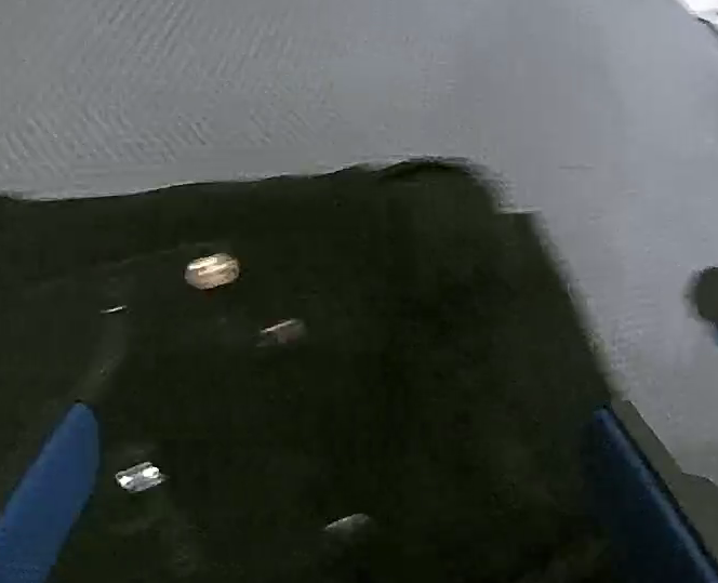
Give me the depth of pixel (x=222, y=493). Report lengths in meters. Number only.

0.208

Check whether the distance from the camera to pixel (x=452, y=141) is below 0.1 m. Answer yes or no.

no

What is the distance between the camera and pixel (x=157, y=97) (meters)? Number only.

0.296

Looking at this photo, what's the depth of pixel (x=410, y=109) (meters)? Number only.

0.358

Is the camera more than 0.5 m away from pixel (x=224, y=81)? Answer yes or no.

no

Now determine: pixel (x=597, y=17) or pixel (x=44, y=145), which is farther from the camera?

pixel (x=597, y=17)

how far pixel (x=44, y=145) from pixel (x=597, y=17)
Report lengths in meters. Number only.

0.467

